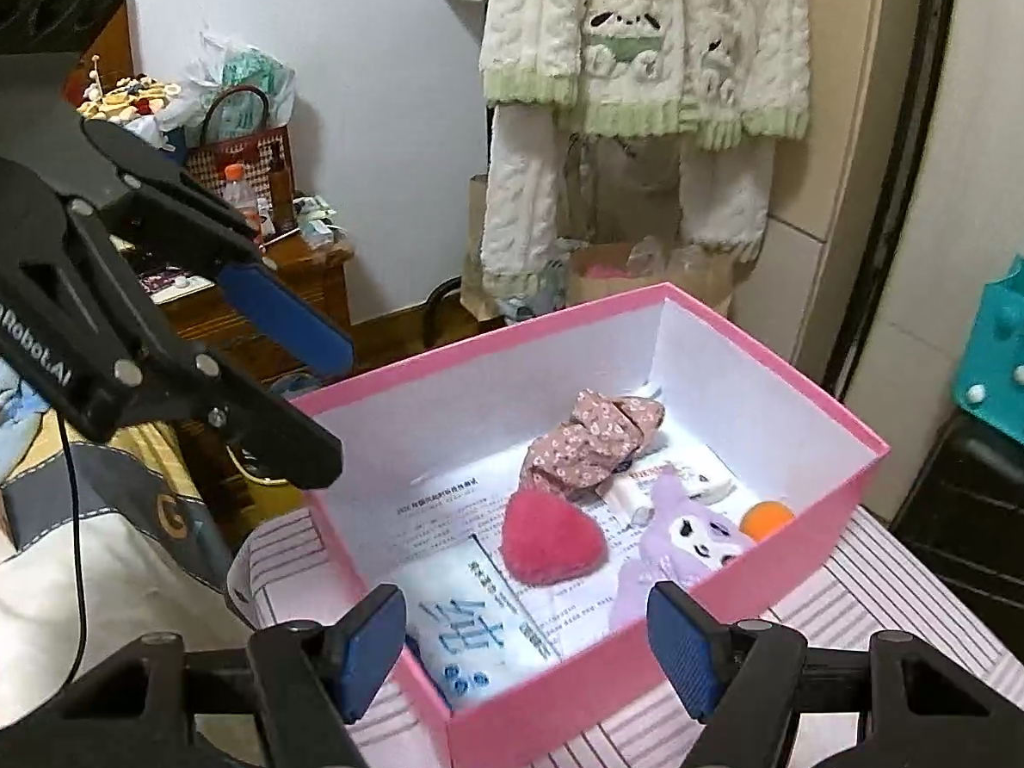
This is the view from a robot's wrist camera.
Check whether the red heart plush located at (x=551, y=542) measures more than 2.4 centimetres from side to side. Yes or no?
yes
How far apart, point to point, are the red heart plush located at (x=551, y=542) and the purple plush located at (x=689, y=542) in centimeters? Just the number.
7.9
